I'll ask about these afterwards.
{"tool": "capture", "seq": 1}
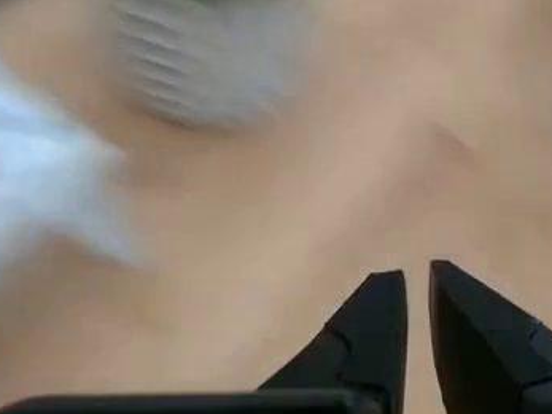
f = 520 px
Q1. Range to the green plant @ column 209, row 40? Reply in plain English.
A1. The z-distance from the camera to the green plant @ column 209, row 40 is 27.8 centimetres.

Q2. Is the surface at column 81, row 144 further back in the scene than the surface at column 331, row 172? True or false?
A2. False.

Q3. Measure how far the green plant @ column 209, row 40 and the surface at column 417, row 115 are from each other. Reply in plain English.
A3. The straight-line distance between the green plant @ column 209, row 40 and the surface at column 417, row 115 is 19.2 centimetres.

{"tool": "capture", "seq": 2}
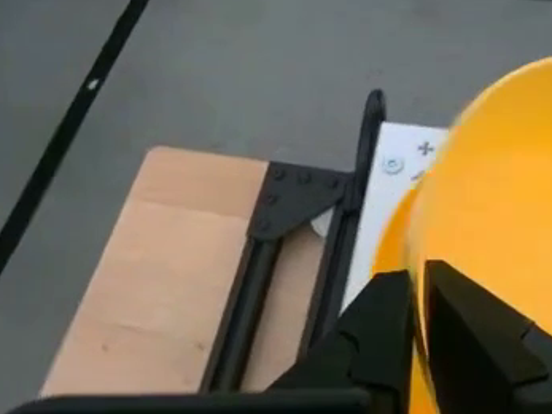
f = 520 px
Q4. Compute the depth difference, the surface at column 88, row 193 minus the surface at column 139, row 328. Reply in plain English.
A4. The distance from the camera to the surface at column 88, row 193 minus the distance to the surface at column 139, row 328 comes out to 111.7 centimetres.

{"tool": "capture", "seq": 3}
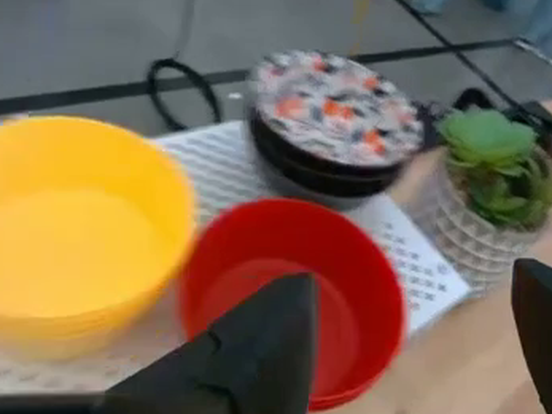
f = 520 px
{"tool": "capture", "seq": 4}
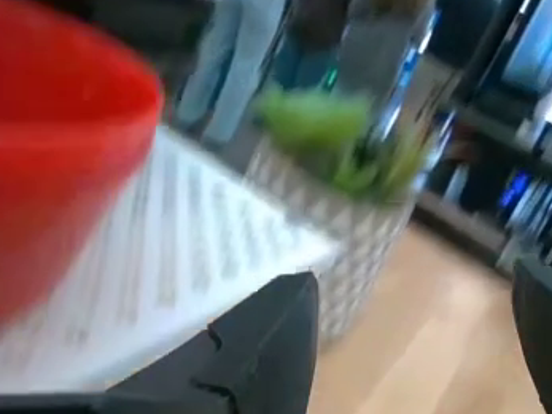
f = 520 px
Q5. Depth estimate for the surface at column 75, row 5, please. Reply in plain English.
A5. The distance from the camera to the surface at column 75, row 5 is 18.3 centimetres.

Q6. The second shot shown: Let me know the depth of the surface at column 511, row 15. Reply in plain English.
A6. From the lens, the surface at column 511, row 15 is about 140.6 centimetres away.

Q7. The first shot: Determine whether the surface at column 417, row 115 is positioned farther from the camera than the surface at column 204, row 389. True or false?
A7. True.

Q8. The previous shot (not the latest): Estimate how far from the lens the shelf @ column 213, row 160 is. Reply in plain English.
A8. The range from the camera to the shelf @ column 213, row 160 is 38.8 centimetres.

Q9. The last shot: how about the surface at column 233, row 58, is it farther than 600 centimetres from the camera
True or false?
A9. False.

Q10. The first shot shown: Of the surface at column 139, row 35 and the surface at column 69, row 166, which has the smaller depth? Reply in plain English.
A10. Between the surface at column 69, row 166 and the surface at column 139, row 35, the nearer to the camera turns out to be the surface at column 69, row 166.

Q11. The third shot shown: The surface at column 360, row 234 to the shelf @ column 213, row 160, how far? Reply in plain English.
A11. The distance separating the surface at column 360, row 234 and the shelf @ column 213, row 160 is roughly 13.8 centimetres.

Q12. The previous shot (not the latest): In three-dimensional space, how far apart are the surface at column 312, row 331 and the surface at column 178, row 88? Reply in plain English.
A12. Taking depth into account, the surface at column 312, row 331 and the surface at column 178, row 88 are 188.2 centimetres apart.

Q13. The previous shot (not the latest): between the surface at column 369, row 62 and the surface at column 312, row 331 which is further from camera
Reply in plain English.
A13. Of the two, the surface at column 369, row 62 and the surface at column 312, row 331, the farther is the surface at column 369, row 62.

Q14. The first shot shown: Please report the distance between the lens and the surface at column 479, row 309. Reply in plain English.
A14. Looking through the camera, the surface at column 479, row 309 is about 7.7 centimetres away.

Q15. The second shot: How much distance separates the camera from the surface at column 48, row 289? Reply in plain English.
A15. Measured from the camera, the surface at column 48, row 289 is 139.0 centimetres away.

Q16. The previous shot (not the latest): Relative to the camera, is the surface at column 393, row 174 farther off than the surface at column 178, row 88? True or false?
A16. False.

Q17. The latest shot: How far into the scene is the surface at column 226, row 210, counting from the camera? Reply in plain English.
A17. The surface at column 226, row 210 is at a depth of 23.8 centimetres.

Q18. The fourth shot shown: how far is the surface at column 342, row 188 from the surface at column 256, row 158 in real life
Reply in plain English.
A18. The actual distance between the surface at column 256, row 158 and the surface at column 342, row 188 is close to 6.7 centimetres.

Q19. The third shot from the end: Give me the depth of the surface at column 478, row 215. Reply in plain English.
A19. The distance from the camera to the surface at column 478, row 215 comes out to 13.2 centimetres.

